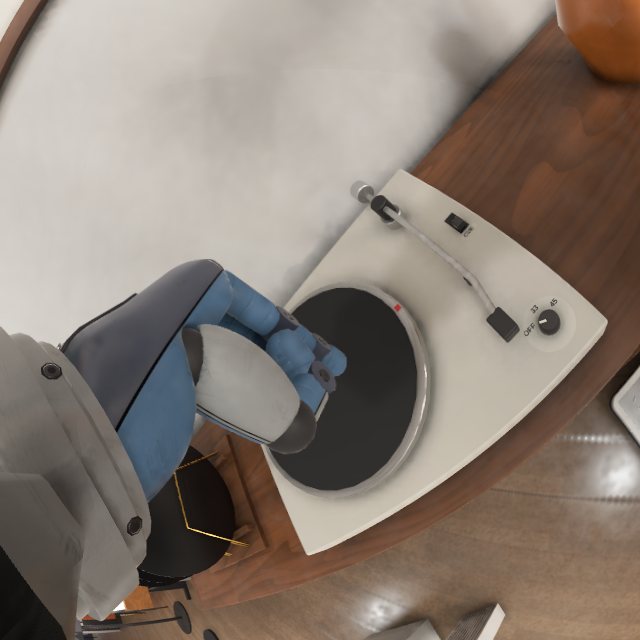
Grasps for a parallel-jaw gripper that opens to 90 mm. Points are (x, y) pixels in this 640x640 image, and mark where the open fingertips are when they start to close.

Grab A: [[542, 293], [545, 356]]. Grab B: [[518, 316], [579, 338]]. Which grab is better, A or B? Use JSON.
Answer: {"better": "A", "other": "blocked"}

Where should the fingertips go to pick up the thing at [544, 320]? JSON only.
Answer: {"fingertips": [[545, 300], [551, 348]]}

